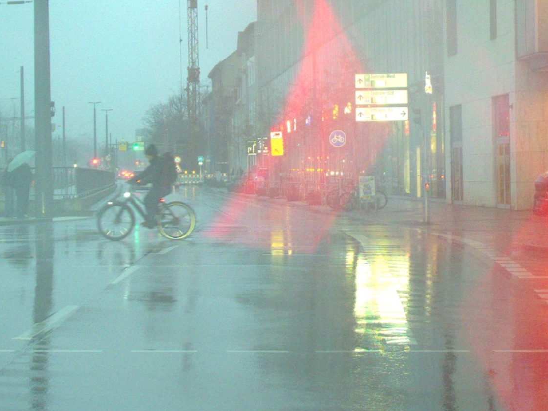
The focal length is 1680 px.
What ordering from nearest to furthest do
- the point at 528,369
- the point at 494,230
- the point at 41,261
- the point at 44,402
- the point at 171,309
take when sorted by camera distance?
the point at 44,402 → the point at 171,309 → the point at 41,261 → the point at 528,369 → the point at 494,230

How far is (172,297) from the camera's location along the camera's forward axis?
102ft

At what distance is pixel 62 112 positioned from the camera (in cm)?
4556

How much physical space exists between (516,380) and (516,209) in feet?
18.5

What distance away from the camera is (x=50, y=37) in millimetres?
45605

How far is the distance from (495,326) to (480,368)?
1.47 meters

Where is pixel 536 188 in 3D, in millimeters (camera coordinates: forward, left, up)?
(51034, -7940, 532)

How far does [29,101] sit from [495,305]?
2214 cm

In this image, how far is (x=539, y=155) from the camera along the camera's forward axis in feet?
167

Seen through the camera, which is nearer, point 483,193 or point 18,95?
point 18,95

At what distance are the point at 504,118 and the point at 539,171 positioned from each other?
399 cm

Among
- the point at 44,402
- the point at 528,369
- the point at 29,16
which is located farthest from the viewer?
the point at 528,369

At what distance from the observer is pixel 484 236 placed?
56661 mm

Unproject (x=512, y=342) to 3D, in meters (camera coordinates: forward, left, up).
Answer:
(56.36, -7.96, -4.55)

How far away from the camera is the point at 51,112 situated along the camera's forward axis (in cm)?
4561

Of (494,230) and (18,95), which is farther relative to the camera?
(494,230)

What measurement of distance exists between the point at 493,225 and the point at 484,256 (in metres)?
1.10

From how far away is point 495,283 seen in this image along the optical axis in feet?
185

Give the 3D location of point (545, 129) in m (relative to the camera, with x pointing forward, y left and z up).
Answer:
(51.02, -8.21, 2.30)

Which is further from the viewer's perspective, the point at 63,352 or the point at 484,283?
the point at 484,283

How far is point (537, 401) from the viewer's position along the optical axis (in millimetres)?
56020

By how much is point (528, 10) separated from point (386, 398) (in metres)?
14.1

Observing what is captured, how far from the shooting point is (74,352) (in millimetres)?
12977
